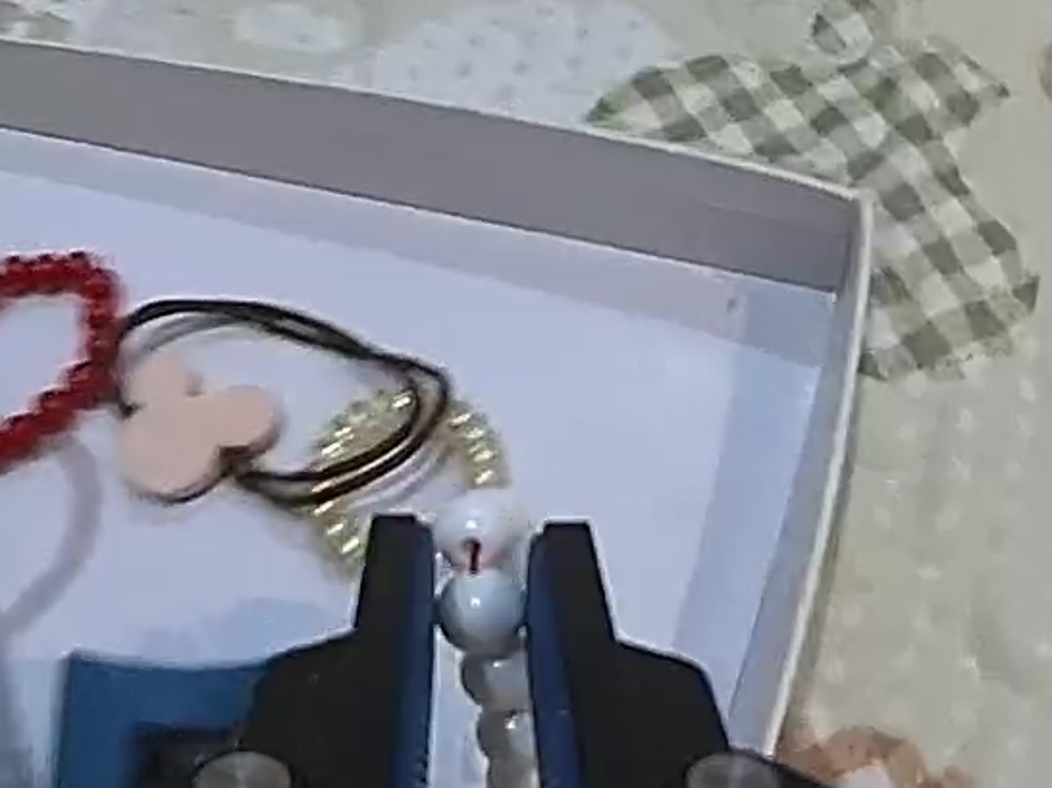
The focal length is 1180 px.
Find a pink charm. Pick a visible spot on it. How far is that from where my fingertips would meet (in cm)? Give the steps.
Where the fingertips would meet: pixel (467, 575), depth ≈ 12.9 cm
Pink charm: pixel (185, 432), depth ≈ 24.5 cm
Ahead = object depth - fingertip depth = 24.5 - 12.9 = 11.6 cm
Right of the fingertips ≈ -5.9 cm
Down from the fingertips ≈ 0.2 cm
Distance = √(ahead² + right² + down²) = √(11.6² + (-5.9)² + 0.2²) = 13.0 cm
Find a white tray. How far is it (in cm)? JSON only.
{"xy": [657, 318], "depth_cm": 25.1}
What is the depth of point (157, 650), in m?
0.223
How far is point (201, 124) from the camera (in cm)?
29.1
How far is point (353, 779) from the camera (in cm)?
7.7
